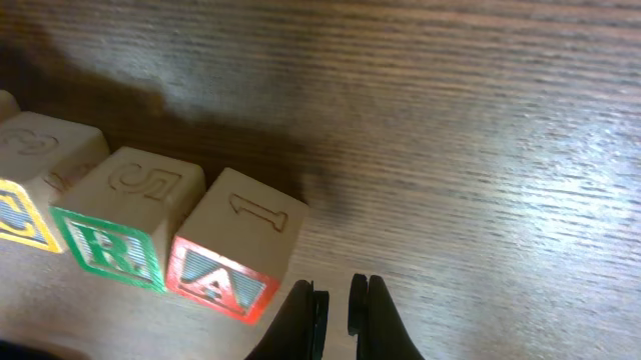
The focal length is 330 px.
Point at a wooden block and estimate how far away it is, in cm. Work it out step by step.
Pixel: (52, 148)
Opposite edges: (29, 244), (59, 120)
Apparent span = sqrt((59 - 29)^2 + (244 - 120)^2) = 128 px
Actual span: about 4.0 cm
Depth = focal length * actual span / apparent span = 330 * 4.0 / 128 = 10.3 cm
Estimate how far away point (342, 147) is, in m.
0.091
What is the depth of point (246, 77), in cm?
8.4
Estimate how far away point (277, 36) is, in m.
0.076
